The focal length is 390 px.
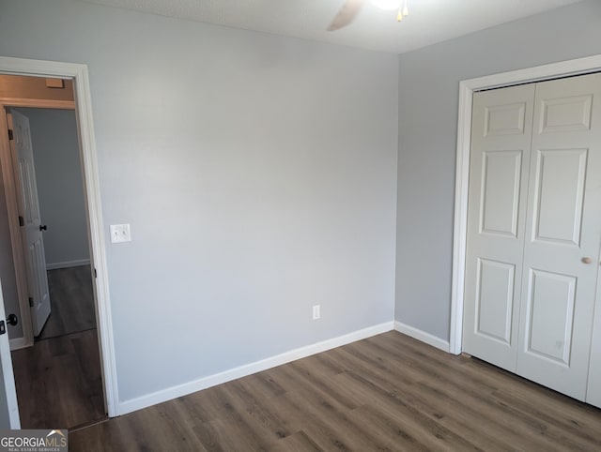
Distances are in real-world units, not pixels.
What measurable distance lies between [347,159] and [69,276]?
5.00m

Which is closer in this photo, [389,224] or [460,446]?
[460,446]

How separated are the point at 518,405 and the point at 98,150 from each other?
3.15 meters

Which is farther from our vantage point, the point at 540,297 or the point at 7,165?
the point at 7,165

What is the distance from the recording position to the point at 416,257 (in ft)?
11.8

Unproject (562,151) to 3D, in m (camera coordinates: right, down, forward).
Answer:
(1.72, -0.49, 2.56)

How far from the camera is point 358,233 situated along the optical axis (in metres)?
3.53

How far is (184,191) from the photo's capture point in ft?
8.66

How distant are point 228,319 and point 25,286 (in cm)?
203

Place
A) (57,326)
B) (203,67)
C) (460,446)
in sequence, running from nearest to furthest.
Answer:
(460,446)
(203,67)
(57,326)

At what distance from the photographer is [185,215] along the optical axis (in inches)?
105

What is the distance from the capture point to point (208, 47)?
8.59 ft

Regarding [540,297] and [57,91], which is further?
[57,91]

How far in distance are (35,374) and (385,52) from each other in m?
3.95

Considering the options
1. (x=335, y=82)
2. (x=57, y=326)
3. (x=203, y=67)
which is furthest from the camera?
(x=57, y=326)

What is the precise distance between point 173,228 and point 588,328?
9.19 ft

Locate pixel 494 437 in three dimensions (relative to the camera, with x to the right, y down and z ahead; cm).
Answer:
(114, 125, 229)

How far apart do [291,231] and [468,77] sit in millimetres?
1815

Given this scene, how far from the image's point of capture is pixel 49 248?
6434 millimetres

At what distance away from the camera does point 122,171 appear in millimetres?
2424

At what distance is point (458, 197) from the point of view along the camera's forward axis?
3148mm

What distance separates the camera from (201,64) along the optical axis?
8.55 ft

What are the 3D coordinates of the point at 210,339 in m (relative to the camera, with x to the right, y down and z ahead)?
(-0.66, 0.83, 2.86)
